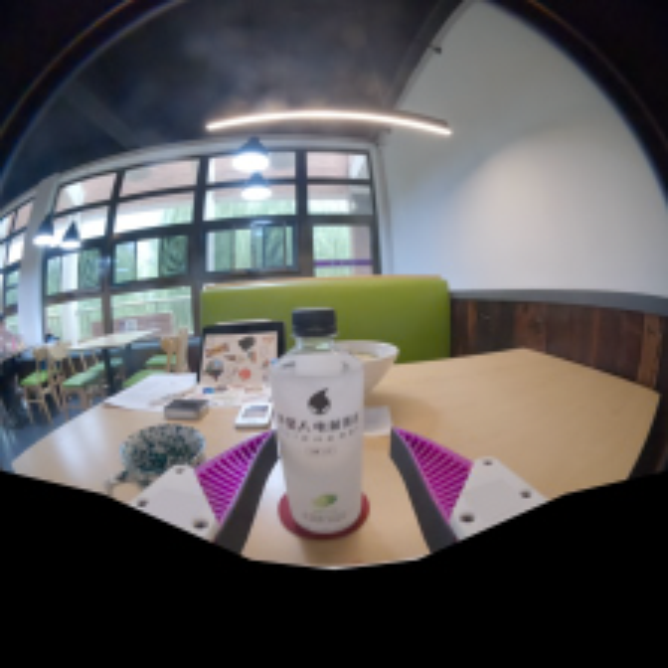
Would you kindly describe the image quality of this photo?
Slightly blurry, with wide fisheye distortion.
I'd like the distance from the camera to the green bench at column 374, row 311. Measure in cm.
128.4 cm.
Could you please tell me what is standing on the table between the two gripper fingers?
It is a clear bottle with a dark cap and a label with dark printing.
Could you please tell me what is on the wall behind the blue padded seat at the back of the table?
The padded seat is actually green rather than blue, and there are large paned windows behind it.
